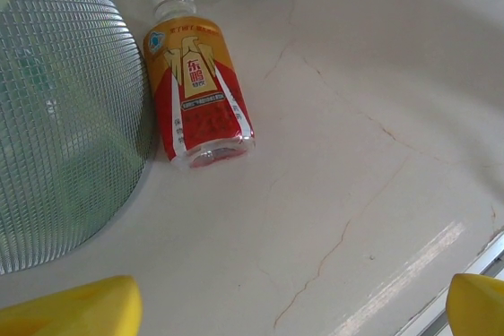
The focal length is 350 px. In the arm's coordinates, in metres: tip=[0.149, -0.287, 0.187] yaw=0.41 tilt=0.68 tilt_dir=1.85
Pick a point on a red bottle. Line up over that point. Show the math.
Red bottle: pixel (199, 91)
Spot straight below the gripper: (269, 262)
Error right in the picture ≈ -0.046 m
Error up in the picture ≈ 0.107 m
Picture right, in the arm's axes = (cos(yaw), sin(yaw)) = (cos(0.41), sin(0.41)) = (0.917, 0.399)
Picture up, in the arm's axes = (-sin(yaw), cos(yaw)) = (-0.399, 0.917)
Move = error right × picture right + error up × picture up = -0.046 × (0.917, 0.399) + 0.107 × (-0.399, 0.917) = (-0.085, 0.080) m
Target = tip + move = (0.149, -0.287) + (-0.085, 0.080) = (0.064, -0.207) m
Distance to move = √((-0.085)² + 0.080²) = 0.117 m
Lined up already (within 0.02 m)? 0.117 ≥ 0.02, so no
